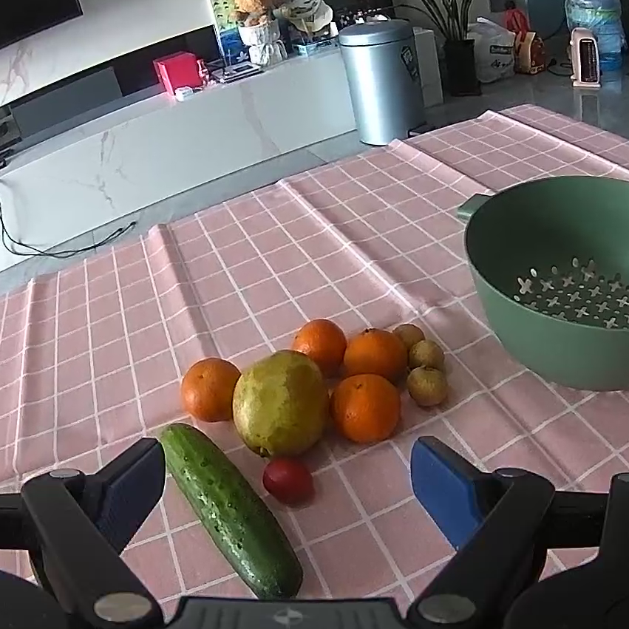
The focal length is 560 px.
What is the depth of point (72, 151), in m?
1.604
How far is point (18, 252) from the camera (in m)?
1.686
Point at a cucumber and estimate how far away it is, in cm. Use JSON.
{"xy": [233, 511], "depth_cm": 30.3}
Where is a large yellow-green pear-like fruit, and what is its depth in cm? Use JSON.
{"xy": [281, 403], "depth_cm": 34.0}
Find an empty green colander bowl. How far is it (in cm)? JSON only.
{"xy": [591, 237], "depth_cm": 40.8}
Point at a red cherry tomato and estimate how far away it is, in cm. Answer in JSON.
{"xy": [288, 479], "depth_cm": 32.5}
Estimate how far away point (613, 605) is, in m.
0.052
